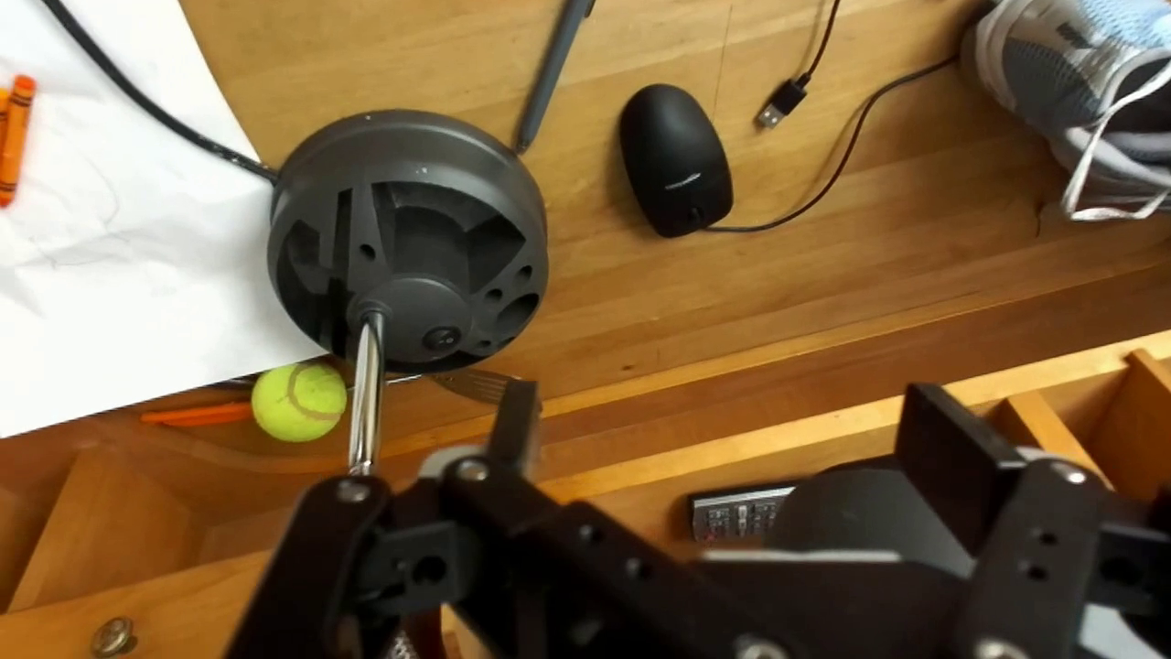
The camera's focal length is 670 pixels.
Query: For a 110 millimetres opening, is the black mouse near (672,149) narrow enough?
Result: yes
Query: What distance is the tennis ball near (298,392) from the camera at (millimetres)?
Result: 471 millimetres
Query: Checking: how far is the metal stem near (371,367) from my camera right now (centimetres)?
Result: 34.3 centimetres
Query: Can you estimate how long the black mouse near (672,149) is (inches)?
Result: 3.8 inches
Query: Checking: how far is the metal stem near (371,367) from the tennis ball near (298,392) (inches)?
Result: 6.3 inches
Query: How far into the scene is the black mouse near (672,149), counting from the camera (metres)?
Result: 0.399 metres
